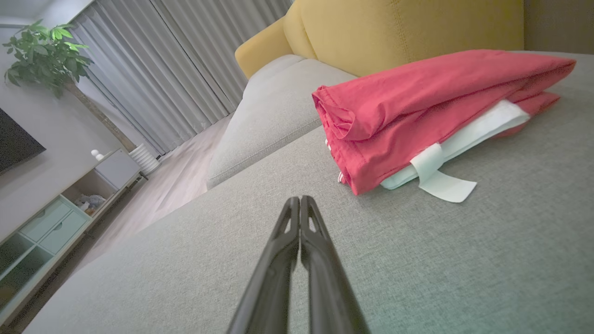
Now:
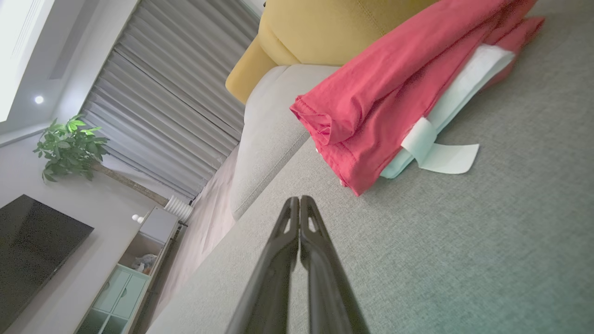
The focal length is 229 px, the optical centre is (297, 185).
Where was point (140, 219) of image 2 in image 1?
[99, 156]
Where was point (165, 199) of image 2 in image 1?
[133, 145]
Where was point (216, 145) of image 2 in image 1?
[205, 110]
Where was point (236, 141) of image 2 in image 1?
[227, 112]
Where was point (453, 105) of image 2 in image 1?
[465, 142]
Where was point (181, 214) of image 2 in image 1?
[145, 165]
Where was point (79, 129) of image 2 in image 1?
[63, 39]
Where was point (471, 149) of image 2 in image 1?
[469, 185]
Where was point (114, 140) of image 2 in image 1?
[98, 66]
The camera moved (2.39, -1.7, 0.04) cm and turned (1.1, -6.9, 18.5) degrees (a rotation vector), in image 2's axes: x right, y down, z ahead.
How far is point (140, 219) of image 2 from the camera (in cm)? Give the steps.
Same point in image 1: (99, 156)
Lens distortion: small
Corrected for the turn = (99, 156) rotated by (-1.1, 6.9, -18.5) degrees = (144, 217)
Disparity in x = 144 - 140 = 4 px, too small to triangulate
Depth by eye ≈ 282.2 cm
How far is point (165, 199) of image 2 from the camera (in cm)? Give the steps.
Same point in image 1: (133, 145)
Lens distortion: small
Corrected for the turn = (133, 145) rotated by (-1.1, 6.9, -18.5) degrees = (168, 198)
Disparity in x = 168 - 165 = 3 px, too small to triangulate
Depth by eye ≈ 327.2 cm
